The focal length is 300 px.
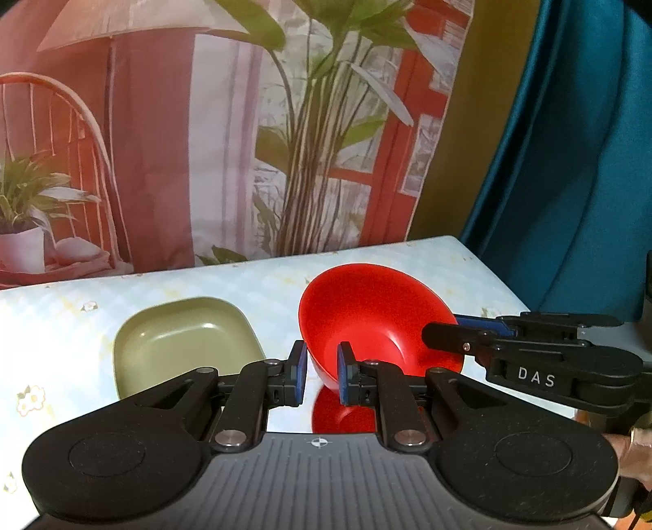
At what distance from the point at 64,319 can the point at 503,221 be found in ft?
2.568

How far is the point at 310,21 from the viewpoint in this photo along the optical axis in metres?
0.288

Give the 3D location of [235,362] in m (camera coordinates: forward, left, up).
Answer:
(0.292, 0.085, -0.089)

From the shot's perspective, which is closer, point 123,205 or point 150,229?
point 123,205

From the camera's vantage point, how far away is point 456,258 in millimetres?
529

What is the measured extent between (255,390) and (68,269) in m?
0.507

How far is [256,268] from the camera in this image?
1.420 ft

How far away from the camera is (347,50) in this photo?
1.072 feet

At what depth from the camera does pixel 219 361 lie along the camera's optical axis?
0.291 meters

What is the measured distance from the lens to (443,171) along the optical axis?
0.527m

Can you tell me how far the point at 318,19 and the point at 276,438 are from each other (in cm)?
42.9

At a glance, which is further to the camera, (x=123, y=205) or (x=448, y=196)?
(x=448, y=196)

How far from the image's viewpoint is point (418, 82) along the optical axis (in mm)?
383

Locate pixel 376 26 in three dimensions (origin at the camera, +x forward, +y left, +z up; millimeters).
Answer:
(309, -78, 341)

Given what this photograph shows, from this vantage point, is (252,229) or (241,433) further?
(252,229)

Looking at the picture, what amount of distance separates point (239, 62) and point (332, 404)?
39.3 cm

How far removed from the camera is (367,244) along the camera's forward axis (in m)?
0.556
